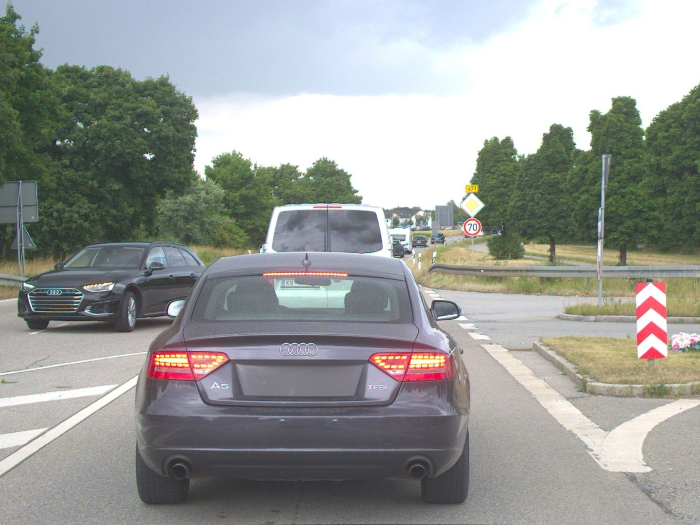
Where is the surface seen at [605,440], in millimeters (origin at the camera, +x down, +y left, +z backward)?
(1313, -1901, -11112)

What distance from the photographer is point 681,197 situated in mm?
69324

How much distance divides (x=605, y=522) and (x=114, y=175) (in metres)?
66.7

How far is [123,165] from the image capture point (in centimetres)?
7275

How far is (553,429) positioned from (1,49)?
35.3 meters

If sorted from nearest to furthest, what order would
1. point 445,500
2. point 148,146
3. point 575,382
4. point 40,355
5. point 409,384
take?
point 409,384, point 445,500, point 575,382, point 40,355, point 148,146

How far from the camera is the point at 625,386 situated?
46.7ft

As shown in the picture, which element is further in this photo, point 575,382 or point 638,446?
point 575,382

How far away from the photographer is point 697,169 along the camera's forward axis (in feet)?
223

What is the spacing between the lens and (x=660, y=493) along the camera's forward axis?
8918 millimetres

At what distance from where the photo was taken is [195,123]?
2967 inches

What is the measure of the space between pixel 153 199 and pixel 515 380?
6031cm

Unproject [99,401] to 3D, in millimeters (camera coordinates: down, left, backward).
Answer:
(1251, 2265, -13572)

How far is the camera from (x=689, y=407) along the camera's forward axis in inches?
520

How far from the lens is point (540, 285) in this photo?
136 ft

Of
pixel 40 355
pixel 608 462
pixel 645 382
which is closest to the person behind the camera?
pixel 608 462

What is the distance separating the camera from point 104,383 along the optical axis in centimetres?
1526

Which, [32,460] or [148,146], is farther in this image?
[148,146]

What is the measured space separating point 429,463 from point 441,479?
257mm

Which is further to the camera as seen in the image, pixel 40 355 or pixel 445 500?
pixel 40 355

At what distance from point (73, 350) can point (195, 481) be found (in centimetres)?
1252

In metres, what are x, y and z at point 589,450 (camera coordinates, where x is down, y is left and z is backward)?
(1.32, -1.68, -10.55)

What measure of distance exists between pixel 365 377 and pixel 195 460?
927mm
